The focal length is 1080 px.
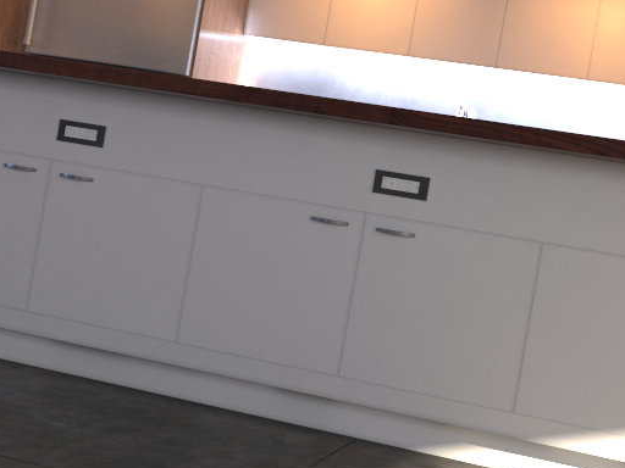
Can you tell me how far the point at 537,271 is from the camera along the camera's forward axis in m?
2.97

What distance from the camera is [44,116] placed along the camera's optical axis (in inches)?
136

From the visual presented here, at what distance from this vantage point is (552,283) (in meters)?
2.96

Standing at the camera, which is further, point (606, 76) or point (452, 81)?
point (452, 81)

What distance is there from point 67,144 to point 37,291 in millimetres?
471

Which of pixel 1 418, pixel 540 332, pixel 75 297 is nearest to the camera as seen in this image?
pixel 1 418

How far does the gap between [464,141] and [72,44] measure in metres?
3.29

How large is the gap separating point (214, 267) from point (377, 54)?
296 centimetres

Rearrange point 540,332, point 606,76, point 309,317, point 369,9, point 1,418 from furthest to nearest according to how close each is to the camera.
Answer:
point 369,9 → point 606,76 → point 309,317 → point 540,332 → point 1,418

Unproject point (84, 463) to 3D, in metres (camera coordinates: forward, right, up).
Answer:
(2.45, -0.50, -0.51)

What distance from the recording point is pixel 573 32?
18.3 ft

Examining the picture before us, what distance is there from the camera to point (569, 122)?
5787mm

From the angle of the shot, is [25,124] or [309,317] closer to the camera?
[309,317]

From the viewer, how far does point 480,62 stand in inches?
225

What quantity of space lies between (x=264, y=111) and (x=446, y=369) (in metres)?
0.93

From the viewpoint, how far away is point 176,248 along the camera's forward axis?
331cm

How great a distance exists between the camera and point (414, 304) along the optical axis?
3078 mm

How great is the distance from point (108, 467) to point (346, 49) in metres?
3.90

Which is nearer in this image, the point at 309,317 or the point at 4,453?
the point at 4,453

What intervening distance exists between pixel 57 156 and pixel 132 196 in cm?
29

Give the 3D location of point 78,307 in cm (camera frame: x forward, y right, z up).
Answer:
(341, -72, -23)

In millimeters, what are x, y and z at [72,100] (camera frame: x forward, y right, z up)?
(3432, -745, 417)

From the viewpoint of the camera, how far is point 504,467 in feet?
9.99
